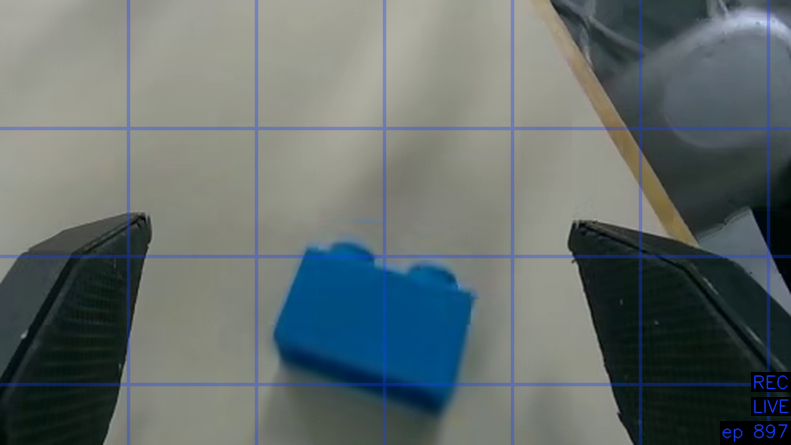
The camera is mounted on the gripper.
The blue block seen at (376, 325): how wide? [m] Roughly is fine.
0.02m
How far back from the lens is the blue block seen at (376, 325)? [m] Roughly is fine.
0.11m
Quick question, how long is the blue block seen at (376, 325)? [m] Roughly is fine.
0.03m
